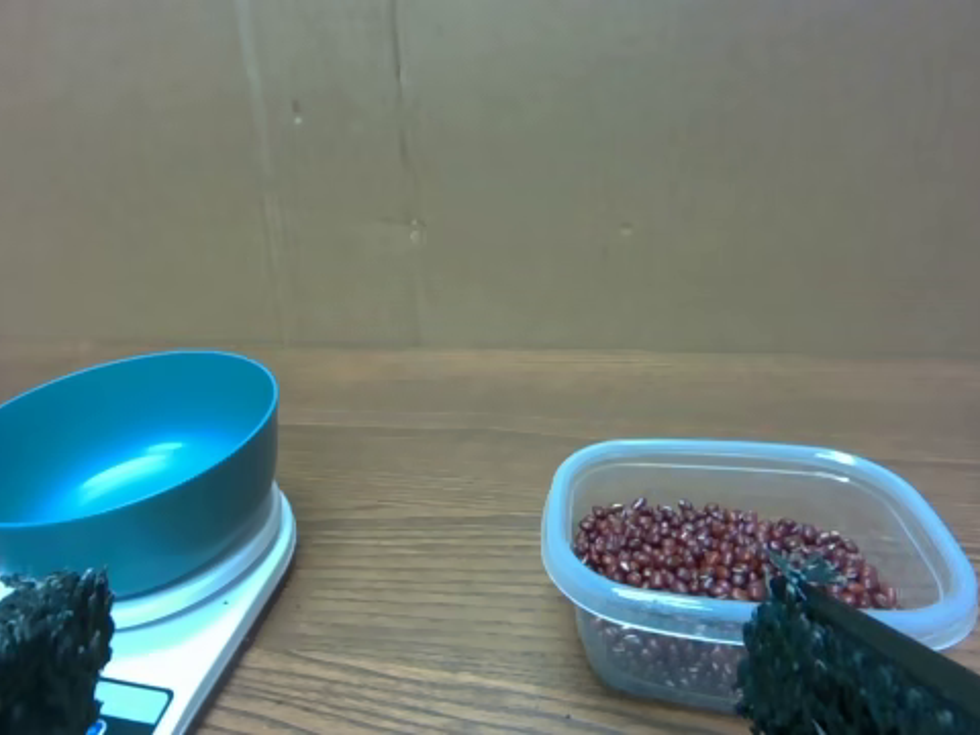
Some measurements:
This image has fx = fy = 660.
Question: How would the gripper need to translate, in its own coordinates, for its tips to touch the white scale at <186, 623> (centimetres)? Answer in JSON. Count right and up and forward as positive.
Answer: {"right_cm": -12.1, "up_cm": -17.3, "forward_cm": 16.3}

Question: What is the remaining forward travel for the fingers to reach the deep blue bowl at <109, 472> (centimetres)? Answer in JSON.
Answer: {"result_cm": 26.6}

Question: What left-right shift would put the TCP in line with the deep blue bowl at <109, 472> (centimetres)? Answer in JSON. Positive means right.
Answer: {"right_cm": -20.2}

